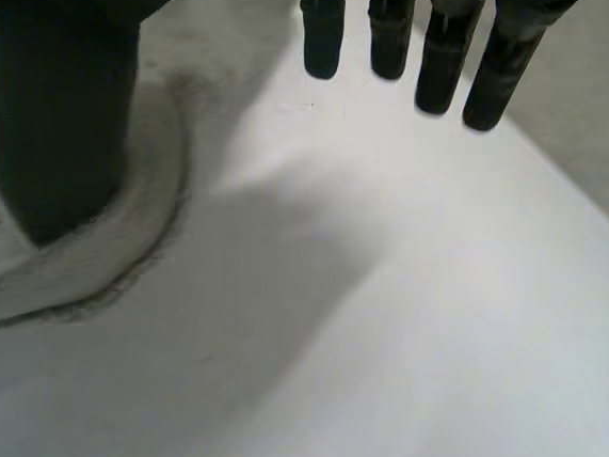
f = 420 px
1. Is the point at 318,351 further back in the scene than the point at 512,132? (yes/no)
No
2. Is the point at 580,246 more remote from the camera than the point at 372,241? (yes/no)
Yes
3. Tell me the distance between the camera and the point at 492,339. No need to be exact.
421mm
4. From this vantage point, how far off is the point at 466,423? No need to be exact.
375mm
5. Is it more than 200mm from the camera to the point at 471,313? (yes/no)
Yes
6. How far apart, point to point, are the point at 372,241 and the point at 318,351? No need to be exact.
122mm
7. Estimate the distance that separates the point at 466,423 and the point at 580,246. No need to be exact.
291mm
